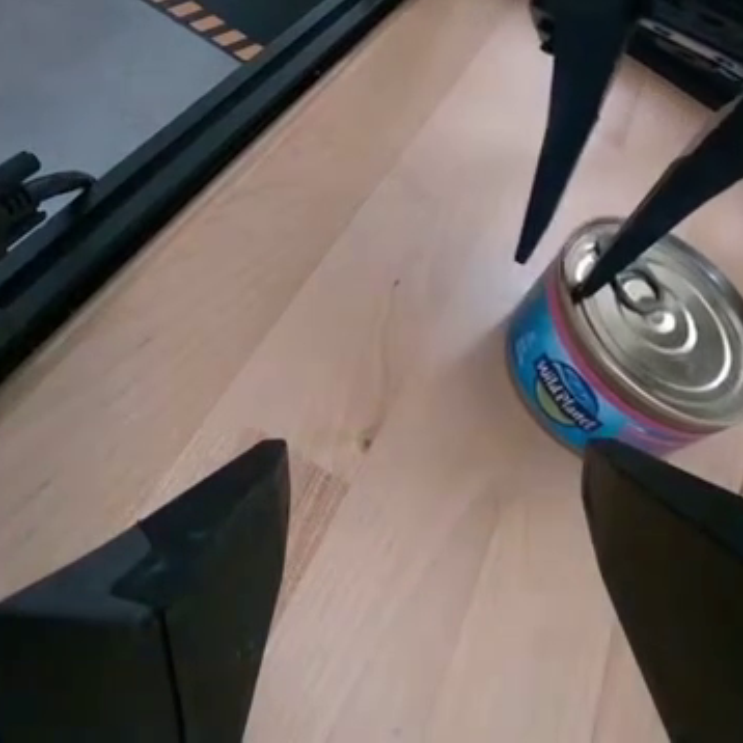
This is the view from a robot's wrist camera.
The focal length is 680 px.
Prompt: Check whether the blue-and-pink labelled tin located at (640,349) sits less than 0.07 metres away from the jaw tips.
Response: no

